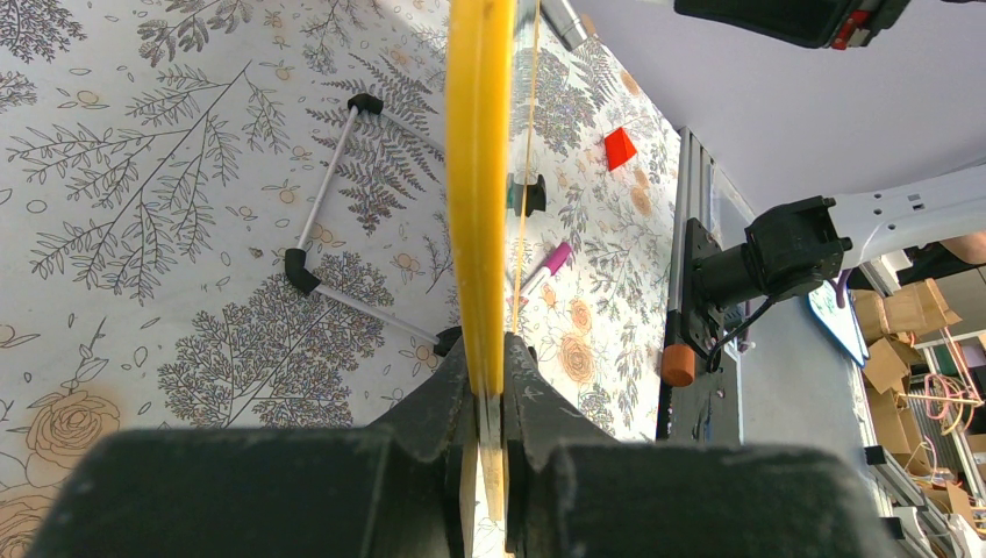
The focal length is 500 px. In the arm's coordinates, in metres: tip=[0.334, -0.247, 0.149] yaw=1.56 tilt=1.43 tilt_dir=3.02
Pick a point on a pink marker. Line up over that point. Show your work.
Pink marker: pixel (545, 272)
Going straight down, the gripper lands at: (310, 432)
Error right in the image ≈ 0.163 m
Error up in the image ≈ 0.150 m
Image right, in the arm's axes = (cos(yaw), sin(yaw)) = (cos(1.56), sin(1.56)) = (0.011, 1.000)
Image up, in the arm's axes = (-sin(yaw), cos(yaw)) = (-1.000, 0.011)
Move = error right · image right + error up · image up = 0.163 · (0.011, 1.000) + 0.150 · (-1.000, 0.011) = (-0.148, 0.165) m
New position = tip + move = (0.334, -0.247) + (-0.148, 0.165) = (0.186, -0.082) m
Length of the move = √((-0.148)² + 0.165²) = 0.222 m
Lined up to begin with (within 0.02 m)? 0.222 ≥ 0.02, so no
